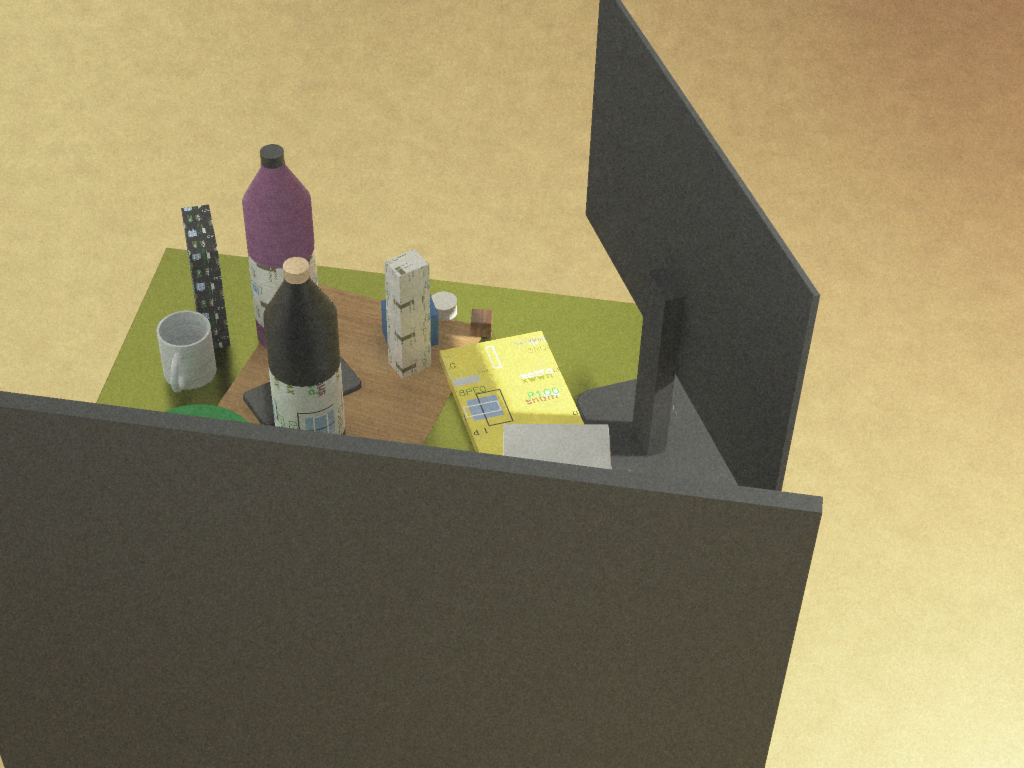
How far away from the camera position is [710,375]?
2.017m

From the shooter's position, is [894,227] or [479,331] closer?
[479,331]

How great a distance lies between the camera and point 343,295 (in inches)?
96.09

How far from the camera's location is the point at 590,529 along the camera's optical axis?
1.657m

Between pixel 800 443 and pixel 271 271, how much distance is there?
139.7 cm

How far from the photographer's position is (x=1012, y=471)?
3.277 meters

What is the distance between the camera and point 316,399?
6.937ft

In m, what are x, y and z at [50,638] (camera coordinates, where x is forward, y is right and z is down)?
(1.930, -0.513, 0.283)

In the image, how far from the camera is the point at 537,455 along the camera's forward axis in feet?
6.943

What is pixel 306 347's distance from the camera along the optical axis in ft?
6.724

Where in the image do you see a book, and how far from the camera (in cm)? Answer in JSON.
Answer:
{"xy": [507, 387], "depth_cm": 229.4}

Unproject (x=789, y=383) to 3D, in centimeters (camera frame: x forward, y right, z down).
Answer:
(179.9, 28.8, -0.1)

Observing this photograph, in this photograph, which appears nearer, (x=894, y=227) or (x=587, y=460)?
(x=587, y=460)

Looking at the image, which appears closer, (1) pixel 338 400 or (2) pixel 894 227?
(1) pixel 338 400

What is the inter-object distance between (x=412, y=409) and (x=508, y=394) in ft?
0.420

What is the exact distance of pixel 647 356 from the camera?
2139 mm

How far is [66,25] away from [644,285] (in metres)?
2.547

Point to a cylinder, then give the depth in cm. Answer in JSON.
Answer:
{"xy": [445, 305], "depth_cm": 240.0}

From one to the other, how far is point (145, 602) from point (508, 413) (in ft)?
1.949
